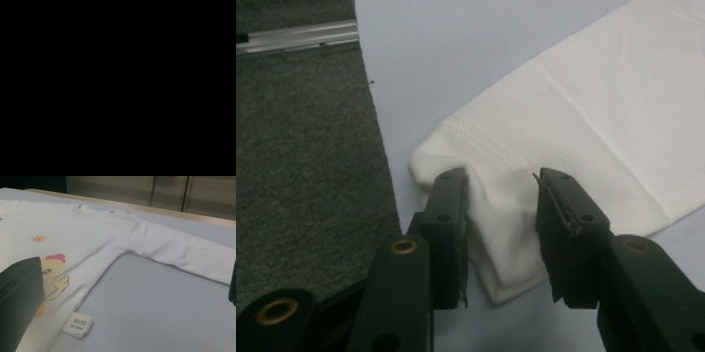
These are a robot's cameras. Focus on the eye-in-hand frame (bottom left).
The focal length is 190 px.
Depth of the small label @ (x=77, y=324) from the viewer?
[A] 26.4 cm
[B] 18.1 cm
[B]
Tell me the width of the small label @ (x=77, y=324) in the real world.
2.2 cm
